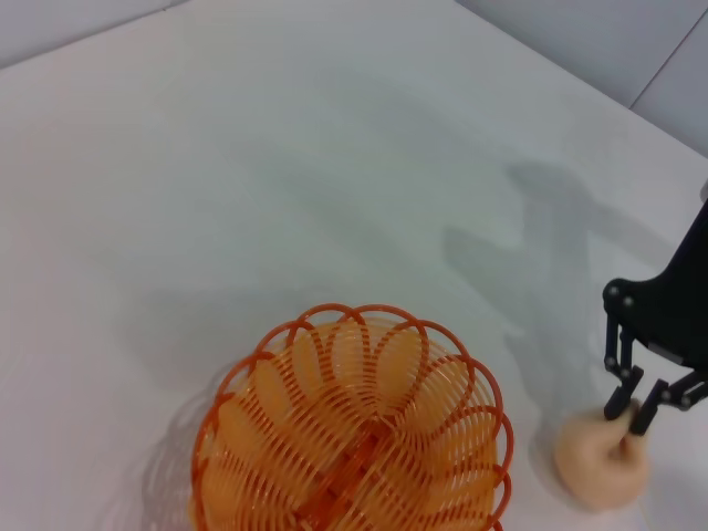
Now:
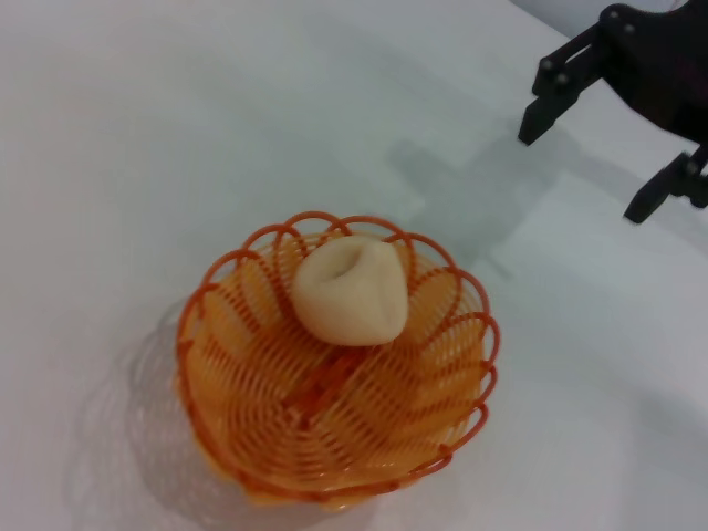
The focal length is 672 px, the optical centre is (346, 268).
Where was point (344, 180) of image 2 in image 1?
[354, 250]
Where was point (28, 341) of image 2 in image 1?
[41, 450]
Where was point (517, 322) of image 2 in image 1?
[527, 398]
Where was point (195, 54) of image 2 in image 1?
[205, 118]
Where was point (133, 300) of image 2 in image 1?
[145, 397]
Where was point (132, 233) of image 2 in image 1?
[144, 323]
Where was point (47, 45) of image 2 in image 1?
[57, 117]
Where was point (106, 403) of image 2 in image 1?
[119, 515]
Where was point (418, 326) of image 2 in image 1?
[430, 416]
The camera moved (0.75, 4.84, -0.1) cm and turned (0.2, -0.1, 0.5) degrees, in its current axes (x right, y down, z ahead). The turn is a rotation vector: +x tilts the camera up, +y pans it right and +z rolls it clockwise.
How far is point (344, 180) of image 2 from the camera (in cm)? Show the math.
Match in image 1: (354, 250)
Lens distortion: small
Corrected for the turn = (354, 250) rotated by (-0.2, 0.1, -0.5) degrees = (355, 252)
Shift in y = 252 − 180 = 72 px
Pixels from centre = 252 − 268 = -16 px
Depth = (focal length × move down − pixels from centre × move ahead) ÷ shift = (672 × 4.84 − (-16) × (-0.1)) ÷ 72 = (3252.48 − 1.6) ÷ 72 = 3250.88 ÷ 72 = 45.2 cm
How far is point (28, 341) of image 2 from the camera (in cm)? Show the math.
Match in image 1: (41, 450)
Lens distortion: small
Corrected for the turn = (41, 450) rotated by (-0.2, 0.1, -0.5) degrees = (44, 455)
Shift in y = 455 − 341 = 114 px
Pixels from centre = 455 − 268 = 187 px
Depth = (focal length × move down − pixels from centre × move ahead) ÷ shift = (672 × 4.84 − 187 × (-0.1)) ÷ 114 = (3252.48 − (-18.7)) ÷ 114 = 3271.18 ÷ 114 = 28.7 cm
